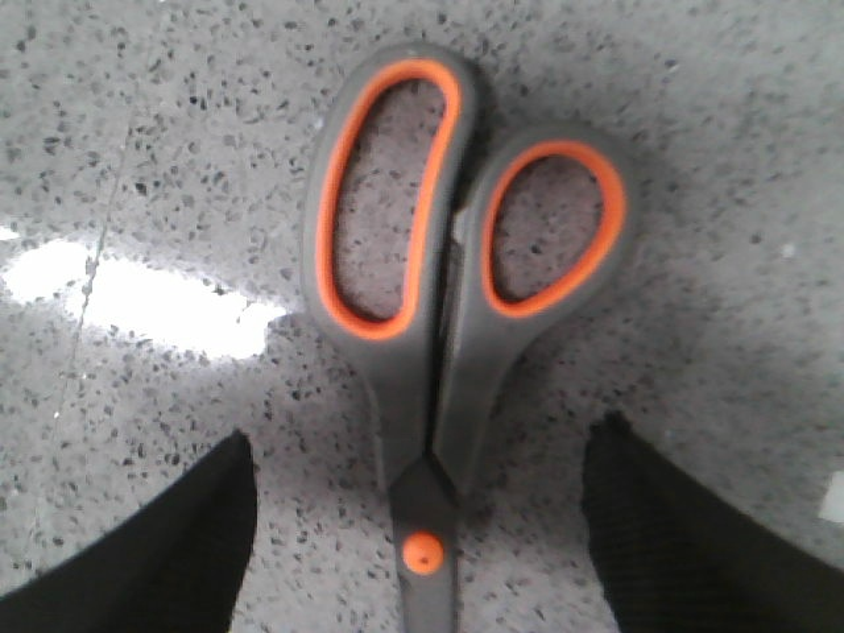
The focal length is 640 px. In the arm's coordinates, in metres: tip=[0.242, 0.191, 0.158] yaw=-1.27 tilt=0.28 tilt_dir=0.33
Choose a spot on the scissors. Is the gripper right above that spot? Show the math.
Scissors: at (396, 383)
Spot straight below the gripper: (430, 418)
Gap right in the image ≈ -0.007 m
Gap up in the image ≈ 0.010 m
Image right, in the arm's axes = (cos(yaw), sin(yaw)) = (cos(-1.27), sin(-1.27)) = (0.296, -0.955)
Image up, in the arm's axes = (-sin(yaw), cos(yaw)) = (0.955, 0.296)
Move = gap right × image right + gap up × image up = -0.007 × (0.296, -0.955) + 0.010 × (0.955, 0.296) = (0.007, 0.010) m
Target = tip + move = (0.242, 0.191) + (0.007, 0.010) = (0.249, 0.201) m
Distance to move = √(0.007² + 0.010²) = 0.012 m
Lined up (within 0.02 m)? 0.012 < 0.02, so yes
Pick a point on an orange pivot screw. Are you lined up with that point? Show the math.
Orange pivot screw: at (422, 553)
Spot straight below the gripper: (430, 418)
Gap right in the image ≈ -0.002 m
Gap up in the image ≈ -0.033 m
Image right, in the arm's axes = (cos(yaw), sin(yaw)) = (cos(-1.27), sin(-1.27)) = (0.296, -0.955)
Image up, in the arm's axes = (-sin(yaw), cos(yaw)) = (0.955, 0.296)
Move = gap right × image right + gap up × image up = -0.002 × (0.296, -0.955) + (-0.033) × (0.955, 0.296) = (-0.032, -0.008) m
Target = tip + move = (0.242, 0.191) + (-0.032, -0.008) = (0.210, 0.183) m
Distance to move = √((-0.032)² + (-0.008)²) = 0.033 m
Lined up (within 0.02 m)? 0.033 ≥ 0.02, so no
